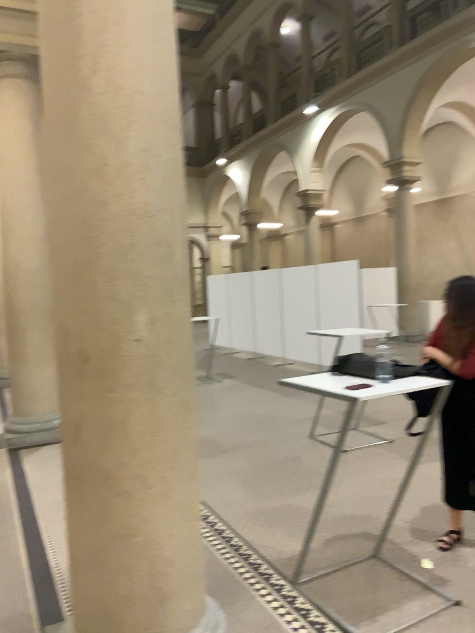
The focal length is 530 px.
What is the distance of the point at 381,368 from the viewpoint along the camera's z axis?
277cm

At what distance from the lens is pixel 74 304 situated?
6.18 ft

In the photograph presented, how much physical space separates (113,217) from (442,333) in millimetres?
2040

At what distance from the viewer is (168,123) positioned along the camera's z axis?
6.08 ft

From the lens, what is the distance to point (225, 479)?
4309mm

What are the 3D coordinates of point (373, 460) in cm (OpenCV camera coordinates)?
(120, 132, 462)

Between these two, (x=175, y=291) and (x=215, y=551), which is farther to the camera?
(x=215, y=551)

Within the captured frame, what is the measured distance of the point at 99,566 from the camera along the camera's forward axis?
1.92 meters

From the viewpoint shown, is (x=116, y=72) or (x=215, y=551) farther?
(x=215, y=551)

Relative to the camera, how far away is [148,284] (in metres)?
1.87

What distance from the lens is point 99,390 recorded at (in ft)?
6.20

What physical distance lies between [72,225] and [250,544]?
2.27 meters

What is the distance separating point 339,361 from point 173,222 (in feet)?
4.73

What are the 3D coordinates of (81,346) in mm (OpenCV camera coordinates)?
(-555, 131, 1894)

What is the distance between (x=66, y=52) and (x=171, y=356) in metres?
1.13

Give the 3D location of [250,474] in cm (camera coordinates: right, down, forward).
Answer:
(11, 137, 439)

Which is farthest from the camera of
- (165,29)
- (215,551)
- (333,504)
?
(333,504)

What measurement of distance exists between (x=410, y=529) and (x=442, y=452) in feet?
1.89

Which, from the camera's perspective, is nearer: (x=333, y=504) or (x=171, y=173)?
(x=171, y=173)

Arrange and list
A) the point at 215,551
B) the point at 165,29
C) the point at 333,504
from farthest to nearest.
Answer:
the point at 333,504
the point at 215,551
the point at 165,29

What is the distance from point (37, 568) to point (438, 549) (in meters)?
2.31

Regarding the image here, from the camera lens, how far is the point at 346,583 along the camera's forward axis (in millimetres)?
2732

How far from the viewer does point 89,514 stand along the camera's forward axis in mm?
1888
